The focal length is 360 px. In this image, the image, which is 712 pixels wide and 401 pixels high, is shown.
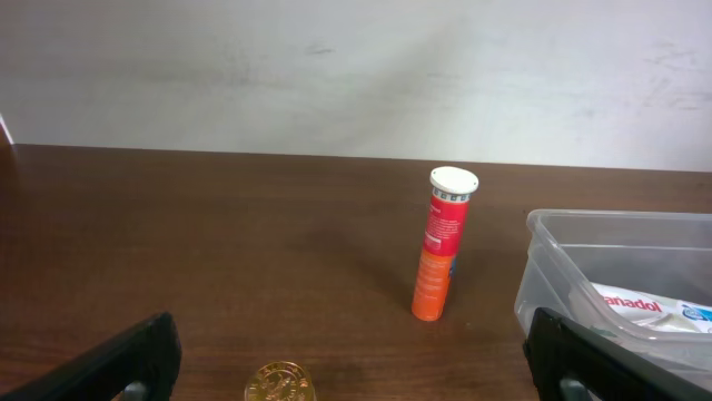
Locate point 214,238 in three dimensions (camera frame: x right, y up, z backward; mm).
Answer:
(-162, -43, -410)

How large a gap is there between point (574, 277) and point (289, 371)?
18.9 cm

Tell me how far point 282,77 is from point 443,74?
0.830 ft

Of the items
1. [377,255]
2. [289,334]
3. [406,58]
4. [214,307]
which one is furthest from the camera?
[406,58]

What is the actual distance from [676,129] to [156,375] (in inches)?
32.11

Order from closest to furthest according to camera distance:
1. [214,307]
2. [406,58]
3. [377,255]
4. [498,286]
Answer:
[214,307], [498,286], [377,255], [406,58]

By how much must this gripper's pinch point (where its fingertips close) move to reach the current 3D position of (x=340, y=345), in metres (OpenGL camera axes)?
(-0.012, -0.084, -0.198)

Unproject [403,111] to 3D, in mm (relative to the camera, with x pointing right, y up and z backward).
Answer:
(76, 146, -593)

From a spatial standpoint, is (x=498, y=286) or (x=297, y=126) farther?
(x=297, y=126)

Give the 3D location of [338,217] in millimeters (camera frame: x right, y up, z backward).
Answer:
(-23, -21, -461)

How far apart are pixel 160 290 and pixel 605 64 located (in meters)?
0.685

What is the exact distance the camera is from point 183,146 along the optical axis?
2.024 feet

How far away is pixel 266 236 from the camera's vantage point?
418mm

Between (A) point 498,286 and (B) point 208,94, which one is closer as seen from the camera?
(A) point 498,286

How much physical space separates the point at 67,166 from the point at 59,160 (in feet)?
0.096

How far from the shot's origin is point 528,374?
0.908 ft

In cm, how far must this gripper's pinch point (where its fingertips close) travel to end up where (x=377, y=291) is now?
26.1

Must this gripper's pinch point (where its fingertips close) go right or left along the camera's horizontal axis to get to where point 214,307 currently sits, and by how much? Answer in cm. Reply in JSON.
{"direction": "left", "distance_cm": 12.6}

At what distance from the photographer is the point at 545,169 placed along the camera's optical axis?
0.625 meters

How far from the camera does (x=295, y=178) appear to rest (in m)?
0.549

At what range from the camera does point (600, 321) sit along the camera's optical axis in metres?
0.207

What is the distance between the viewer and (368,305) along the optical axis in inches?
13.07

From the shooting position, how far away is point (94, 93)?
0.572m

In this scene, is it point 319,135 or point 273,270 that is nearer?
point 273,270

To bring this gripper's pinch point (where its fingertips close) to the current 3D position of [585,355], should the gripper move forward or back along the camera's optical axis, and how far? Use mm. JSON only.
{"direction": "back", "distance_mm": 23}

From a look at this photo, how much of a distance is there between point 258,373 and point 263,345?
81 mm

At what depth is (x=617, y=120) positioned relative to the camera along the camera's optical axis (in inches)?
23.84
